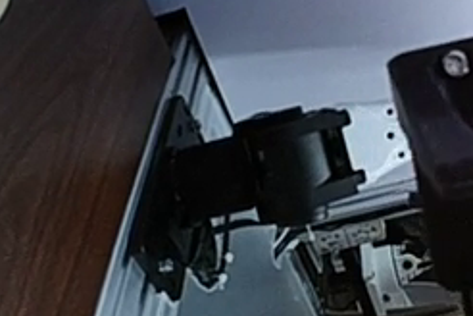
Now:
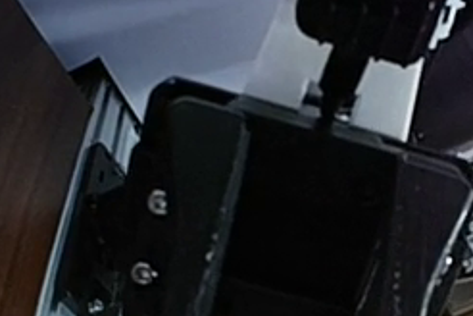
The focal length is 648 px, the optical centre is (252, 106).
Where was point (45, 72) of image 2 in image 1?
[135, 15]
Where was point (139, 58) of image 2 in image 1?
[226, 15]
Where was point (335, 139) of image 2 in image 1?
moved
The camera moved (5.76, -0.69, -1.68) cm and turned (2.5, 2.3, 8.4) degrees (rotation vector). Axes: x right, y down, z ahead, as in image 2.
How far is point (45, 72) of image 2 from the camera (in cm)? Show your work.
In image 1: (135, 15)
Lens distortion: too large to triangulate
Depth by eye ≈ 58.9 cm
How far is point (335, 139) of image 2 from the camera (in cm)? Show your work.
In image 1: it moved, so can't triangulate
Depth by eye ≈ 17.0 cm
